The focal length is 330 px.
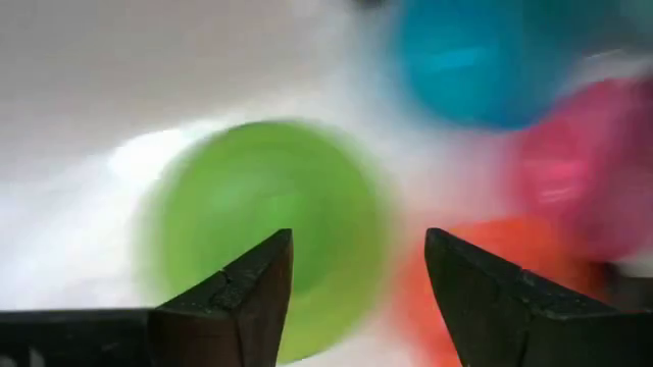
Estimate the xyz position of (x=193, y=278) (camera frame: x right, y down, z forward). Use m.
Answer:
(-0.083, 0.056, 0.201)

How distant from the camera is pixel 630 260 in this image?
0.828 feet

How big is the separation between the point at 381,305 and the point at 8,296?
0.719 ft

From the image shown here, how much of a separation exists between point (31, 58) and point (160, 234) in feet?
0.387

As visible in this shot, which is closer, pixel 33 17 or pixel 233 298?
pixel 233 298

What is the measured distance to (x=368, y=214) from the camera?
226 mm

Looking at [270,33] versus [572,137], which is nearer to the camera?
[270,33]

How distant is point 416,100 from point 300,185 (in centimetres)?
10.1

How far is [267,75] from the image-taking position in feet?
0.681

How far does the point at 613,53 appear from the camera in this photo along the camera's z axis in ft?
0.871

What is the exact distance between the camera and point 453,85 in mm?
236

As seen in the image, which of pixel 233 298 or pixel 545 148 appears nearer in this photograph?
pixel 233 298

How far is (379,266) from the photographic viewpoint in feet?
0.750

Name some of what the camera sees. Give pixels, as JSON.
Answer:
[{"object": "lime green bowl", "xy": [264, 229]}]

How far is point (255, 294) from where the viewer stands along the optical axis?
68mm

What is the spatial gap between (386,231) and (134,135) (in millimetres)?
169

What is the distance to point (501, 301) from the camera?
0.067 m

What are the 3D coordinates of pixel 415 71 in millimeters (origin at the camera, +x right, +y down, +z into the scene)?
(60, -81, 230)
